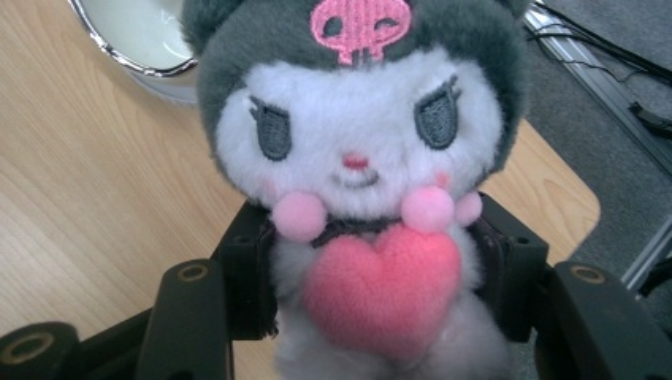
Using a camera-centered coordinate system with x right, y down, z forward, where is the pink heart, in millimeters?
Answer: (9, 18, 65)
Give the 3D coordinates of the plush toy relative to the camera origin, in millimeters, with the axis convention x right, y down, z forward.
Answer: (5, -18, 64)
